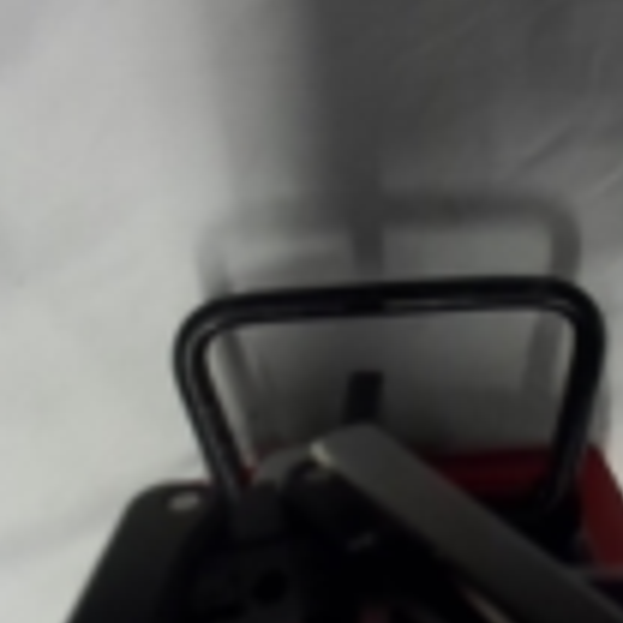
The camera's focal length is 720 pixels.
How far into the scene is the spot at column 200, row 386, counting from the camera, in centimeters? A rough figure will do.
Its depth is about 18 centimeters.
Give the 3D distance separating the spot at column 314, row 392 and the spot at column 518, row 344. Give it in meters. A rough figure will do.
Roughly 0.06 meters in a straight line.
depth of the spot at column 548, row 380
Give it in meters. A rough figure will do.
It's roughly 0.21 meters from the lens.
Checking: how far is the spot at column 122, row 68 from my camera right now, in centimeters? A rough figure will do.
It's about 19 centimeters away.
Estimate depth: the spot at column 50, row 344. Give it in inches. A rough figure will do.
9 inches from the camera.
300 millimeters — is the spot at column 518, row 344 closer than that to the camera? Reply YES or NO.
YES
